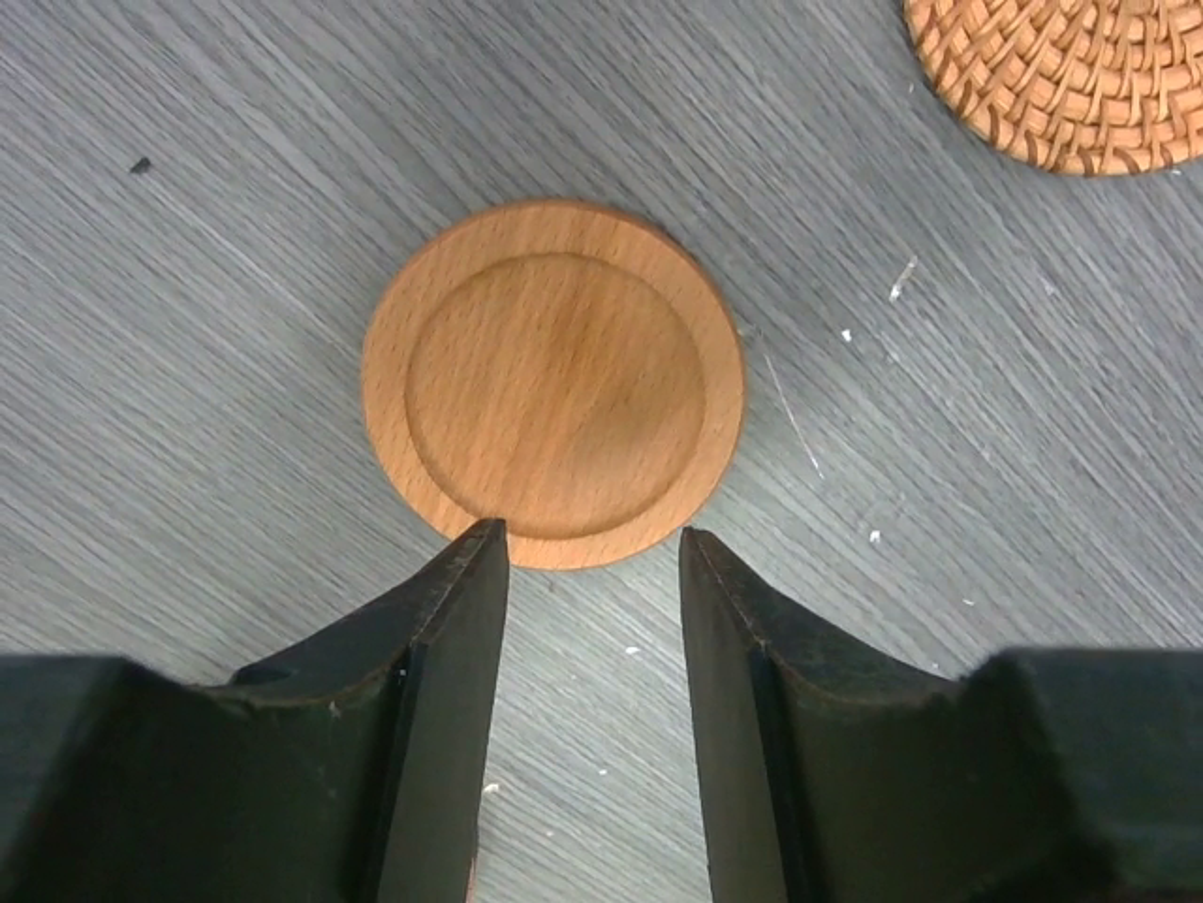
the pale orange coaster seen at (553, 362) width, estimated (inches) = 3.5
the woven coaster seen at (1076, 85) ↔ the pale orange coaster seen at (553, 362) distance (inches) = 4.9
